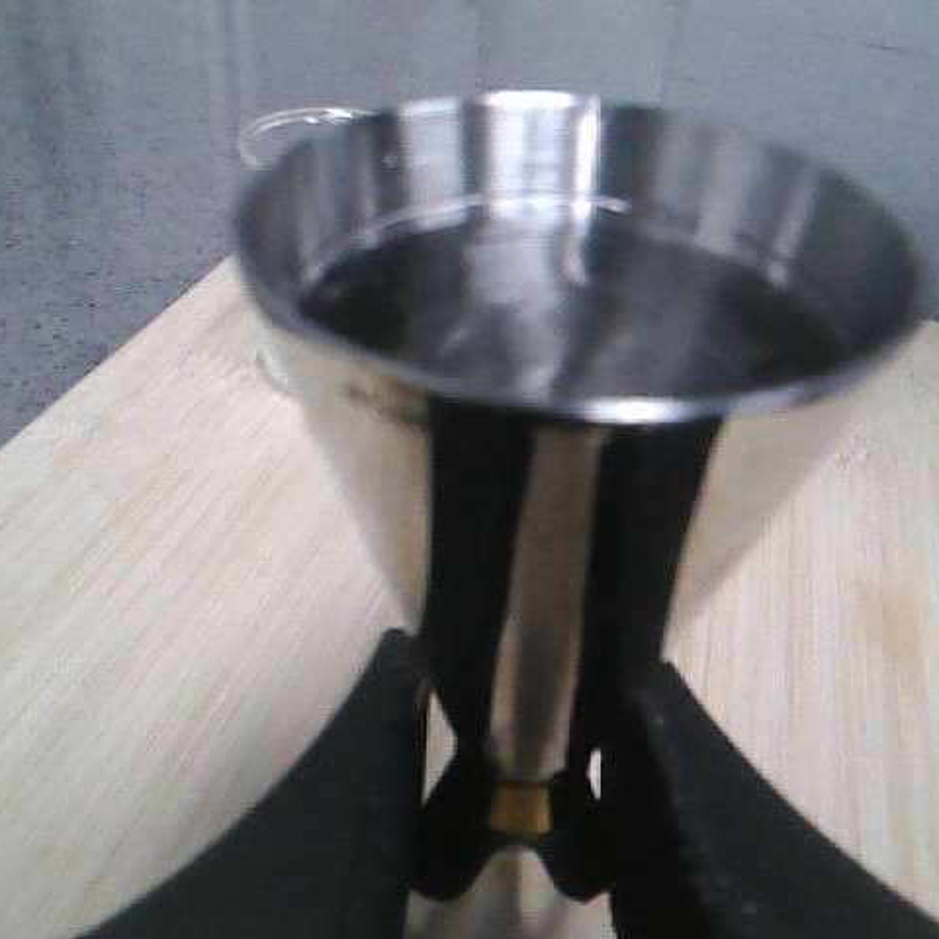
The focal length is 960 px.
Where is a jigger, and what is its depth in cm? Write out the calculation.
Location: (581, 323)
Edges: (520, 92), (523, 855)
Size in the image = √((523 − 520)² + (855 − 92)²) = 763 px
True size ≈ 8.3 cm
Distance from the camera = focal length × true size / size in the image = 960 × 8.3 / 763 = 10.4 cm
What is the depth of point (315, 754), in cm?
8.5
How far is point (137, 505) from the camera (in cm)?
21.6
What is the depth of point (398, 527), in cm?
7.5
